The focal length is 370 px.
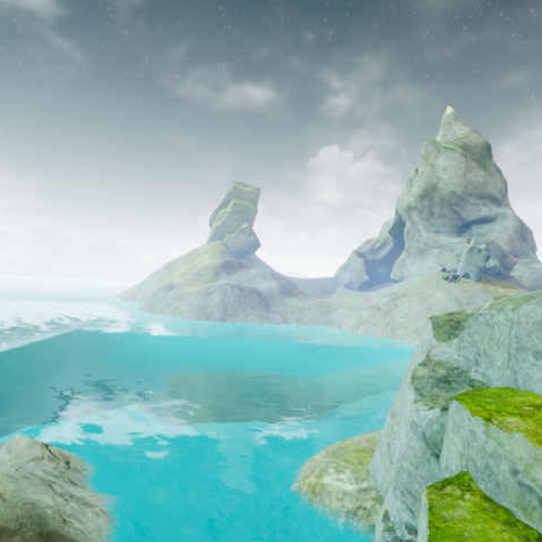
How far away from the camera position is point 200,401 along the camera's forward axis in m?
30.6

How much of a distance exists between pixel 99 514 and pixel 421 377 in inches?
252

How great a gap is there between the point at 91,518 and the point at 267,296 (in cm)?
4240

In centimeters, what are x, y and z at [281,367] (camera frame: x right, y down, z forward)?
(88, 926, 3418)

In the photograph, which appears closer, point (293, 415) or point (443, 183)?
point (293, 415)

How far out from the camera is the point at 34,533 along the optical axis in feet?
15.2

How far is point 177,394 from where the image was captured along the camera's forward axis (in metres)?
30.9

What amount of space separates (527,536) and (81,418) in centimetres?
1248

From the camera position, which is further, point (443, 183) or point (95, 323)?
point (95, 323)

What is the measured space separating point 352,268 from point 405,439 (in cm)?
6730

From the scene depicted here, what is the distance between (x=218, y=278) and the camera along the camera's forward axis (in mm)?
50212

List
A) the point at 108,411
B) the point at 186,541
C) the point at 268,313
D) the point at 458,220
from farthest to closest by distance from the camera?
the point at 458,220, the point at 268,313, the point at 108,411, the point at 186,541

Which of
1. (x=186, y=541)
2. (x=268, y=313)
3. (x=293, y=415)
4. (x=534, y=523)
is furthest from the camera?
(x=268, y=313)

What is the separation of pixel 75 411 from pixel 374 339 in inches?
1144

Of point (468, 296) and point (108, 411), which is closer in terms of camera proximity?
point (108, 411)

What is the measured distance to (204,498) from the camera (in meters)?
8.00

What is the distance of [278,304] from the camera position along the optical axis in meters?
47.7

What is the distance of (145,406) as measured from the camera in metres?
29.2

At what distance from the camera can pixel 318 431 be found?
12.9 metres

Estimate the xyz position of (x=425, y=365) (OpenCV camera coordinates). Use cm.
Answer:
(278, 175, 680)

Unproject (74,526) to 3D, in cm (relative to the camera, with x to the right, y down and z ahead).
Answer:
(-314, 410, 541)

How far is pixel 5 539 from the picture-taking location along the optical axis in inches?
171

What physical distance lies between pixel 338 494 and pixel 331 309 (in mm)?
38925
